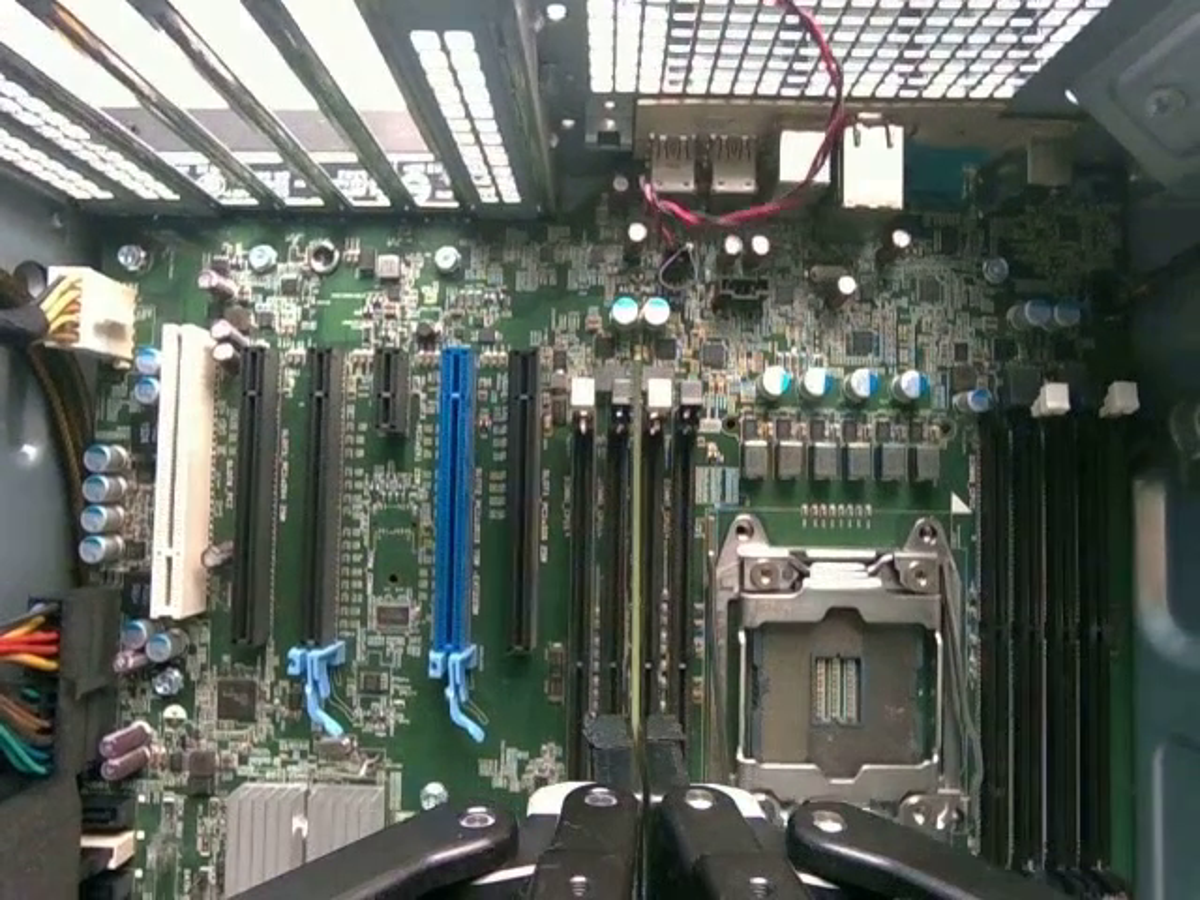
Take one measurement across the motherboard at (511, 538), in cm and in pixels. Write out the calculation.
Real size ≈ 27.4 cm
Edge pixels: (98, 563), (980, 510)
Apparent size = √((980 − 98)² + (563 − 510)²) = 884 px
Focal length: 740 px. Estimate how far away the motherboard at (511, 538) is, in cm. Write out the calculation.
Depth = focal length × real size ÷ apparent size = 740 × 27.4 ÷ 884 = 22.9 cm
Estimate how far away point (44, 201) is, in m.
0.217
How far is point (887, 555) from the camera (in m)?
0.224
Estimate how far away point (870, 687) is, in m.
0.222
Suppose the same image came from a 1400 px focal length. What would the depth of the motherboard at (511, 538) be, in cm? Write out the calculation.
Depth = focal length × real size ÷ apparent size = 1400 × 27.4 ÷ 884 = 43.4 cm
